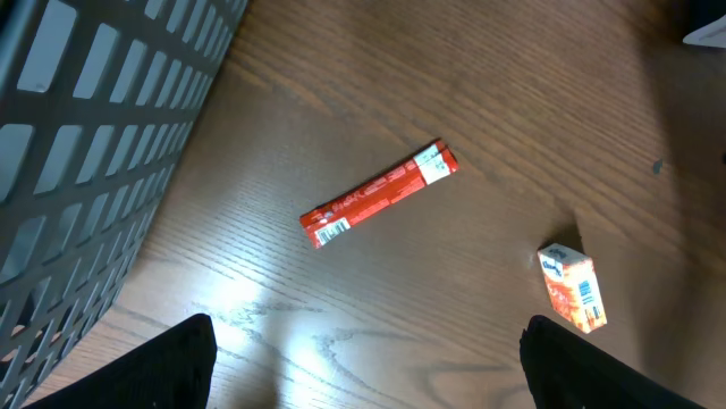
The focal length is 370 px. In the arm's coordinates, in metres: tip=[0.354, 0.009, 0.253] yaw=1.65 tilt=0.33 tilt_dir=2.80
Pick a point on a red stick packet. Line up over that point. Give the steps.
Red stick packet: pixel (432, 164)
Where the gripper would land: (325, 197)
Error right in the picture ≈ 0.101 m
Error up in the picture ≈ 0.033 m
Picture right, in the arm's axes = (cos(yaw), sin(yaw)) = (cos(1.65), sin(1.65)) = (-0.079, 0.997)
Picture up, in the arm's axes = (-sin(yaw), cos(yaw)) = (-0.997, -0.079)
Move = error right * picture right + error up * picture up = 0.101 * (-0.079, 0.997) + 0.033 * (-0.997, -0.079) = (-0.041, 0.098) m
Target = tip + move = (0.354, 0.009) + (-0.041, 0.098) = (0.313, 0.107) m
Length of the move = sqrt((-0.041)^2 + 0.098^2) = 0.106 m
Lined up already (within 0.02 m)? 0.106 >= 0.02, so no
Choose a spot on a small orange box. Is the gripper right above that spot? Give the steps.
Small orange box: pixel (571, 280)
Where the gripper would land: (325, 197)
Error right in the picture ≈ 0.225 m
Error up in the picture ≈ -0.071 m
Picture right, in the arm's axes = (cos(yaw), sin(yaw)) = (cos(1.65), sin(1.65)) = (-0.079, 0.997)
Picture up, in the arm's axes = (-sin(yaw), cos(yaw)) = (-0.997, -0.079)
Move = error right * picture right + error up * picture up = 0.225 * (-0.079, 0.997) + (-0.071) * (-0.997, -0.079) = (0.053, 0.230) m
Target = tip + move = (0.354, 0.009) + (0.053, 0.230) = (0.407, 0.239) m
Length of the move = sqrt(0.053^2 + 0.230^2) = 0.236 m
Lined up (within 0.02 m)? 0.236 >= 0.02, so no
